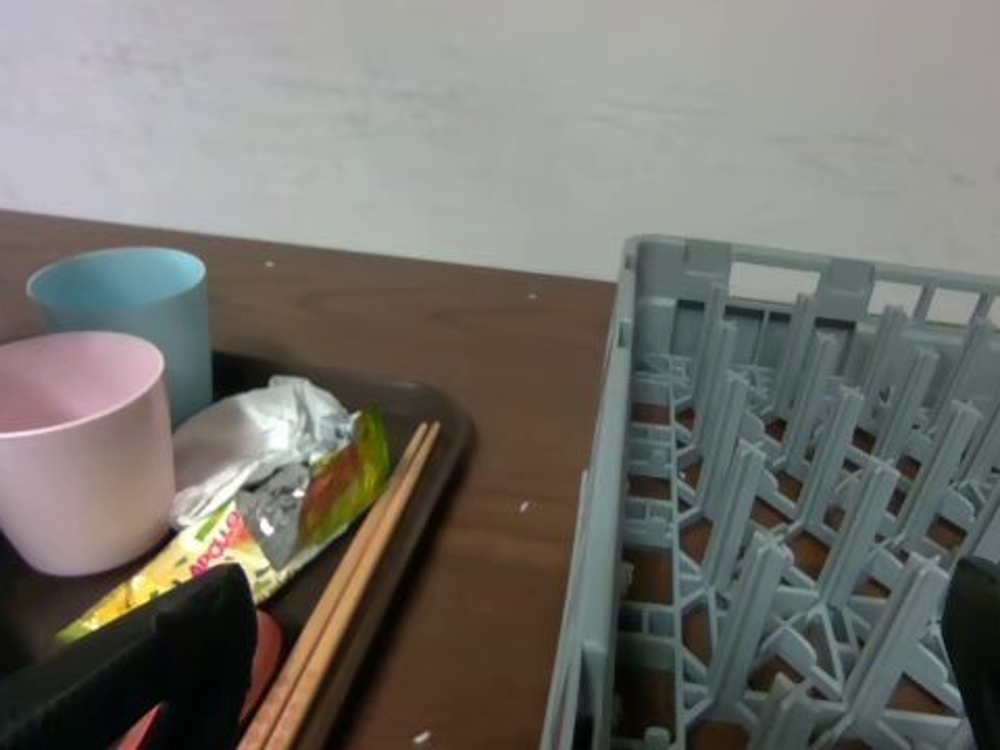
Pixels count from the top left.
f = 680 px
Query: left or right of the jaws: the pinkish-white plastic cup
Result: Left
Query: What forward advance puts the fingertips level with the pinkish-white plastic cup?
Result: 17.9 cm
